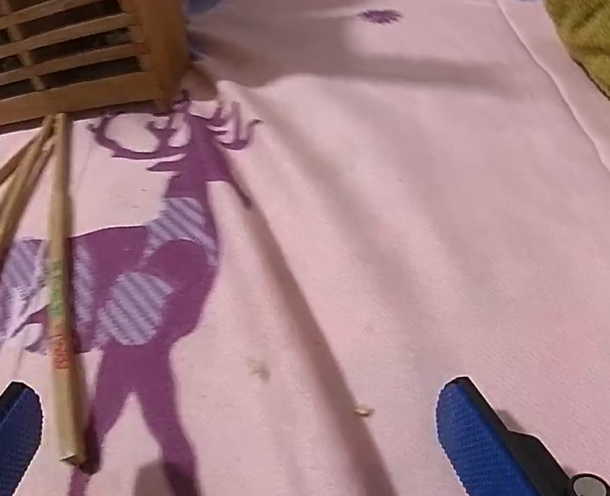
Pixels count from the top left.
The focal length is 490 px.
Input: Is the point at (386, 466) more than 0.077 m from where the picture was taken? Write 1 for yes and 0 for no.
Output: 1
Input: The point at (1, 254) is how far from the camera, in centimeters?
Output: 18.3 cm.
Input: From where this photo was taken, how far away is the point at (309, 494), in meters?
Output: 0.114 m.
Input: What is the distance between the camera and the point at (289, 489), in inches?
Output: 4.5 in.
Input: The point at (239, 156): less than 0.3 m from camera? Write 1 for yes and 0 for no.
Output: 1
